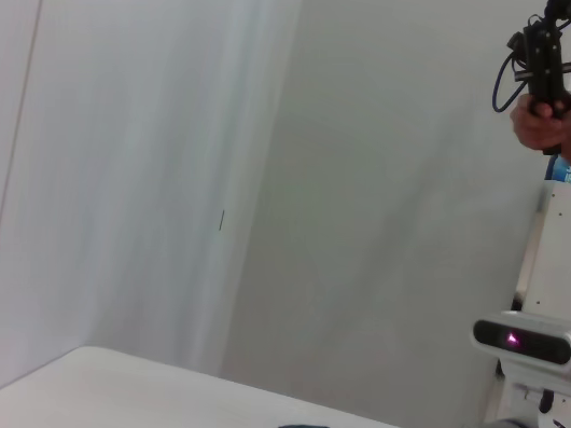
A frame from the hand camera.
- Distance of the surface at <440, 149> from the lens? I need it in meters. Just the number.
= 1.664
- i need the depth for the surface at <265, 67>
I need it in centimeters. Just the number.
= 138.8
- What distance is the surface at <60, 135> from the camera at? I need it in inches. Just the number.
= 24.2
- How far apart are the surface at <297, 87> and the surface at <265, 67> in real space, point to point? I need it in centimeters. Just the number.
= 30.7
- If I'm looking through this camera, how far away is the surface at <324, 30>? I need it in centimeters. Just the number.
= 166.3
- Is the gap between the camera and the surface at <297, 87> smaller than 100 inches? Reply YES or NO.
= YES
